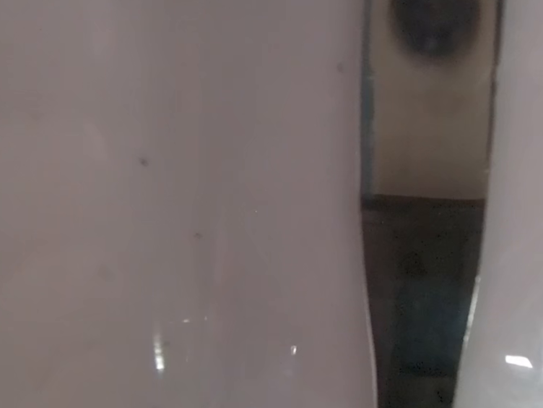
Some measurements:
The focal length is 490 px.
Input: Now find how far pixel (504,176) is from pixel (440,278). In metres, please. Return JSON.
Output: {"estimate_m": 0.016}
Input: What's the straight distance from pixel (396,304) over to pixel (509,324)? In metres, please. Return JSON.
Output: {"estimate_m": 0.018}
Input: Compute the depth of pixel (258,234) in camera coordinates. In metres, please. Return JSON.
Output: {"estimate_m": 0.071}
Input: Pixel (509,324) is how far from the camera? In metres, please. Return JSON.
Output: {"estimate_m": 0.065}
